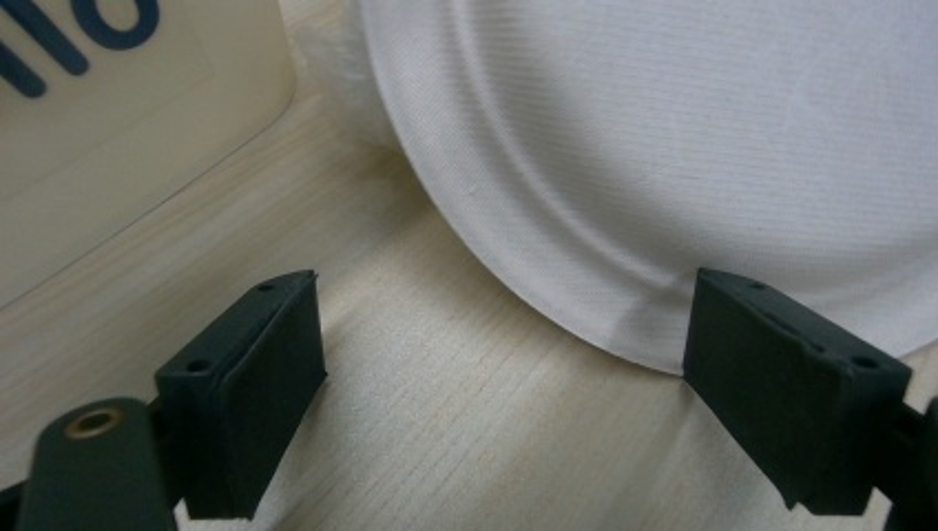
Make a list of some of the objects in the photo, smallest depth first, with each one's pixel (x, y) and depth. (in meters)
- white plastic container: [109, 109], 0.094 m
- white paper plate: [593, 155], 0.096 m
- clear plastic bag: [337, 56], 0.148 m

